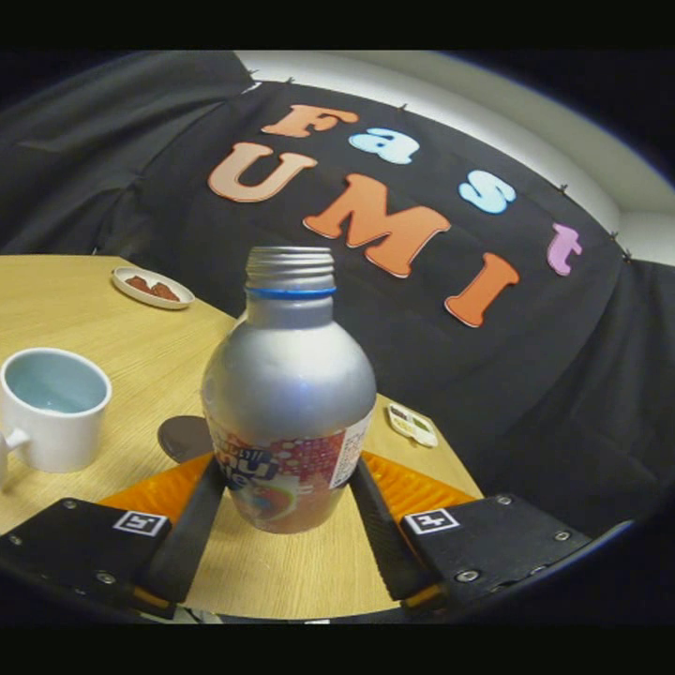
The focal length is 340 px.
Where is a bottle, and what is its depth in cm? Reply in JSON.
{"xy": [289, 390], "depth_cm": 9.4}
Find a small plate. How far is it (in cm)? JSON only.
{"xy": [134, 273], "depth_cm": 55.7}
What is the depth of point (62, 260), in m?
0.43
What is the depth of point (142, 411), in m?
0.27
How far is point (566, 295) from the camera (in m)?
0.69
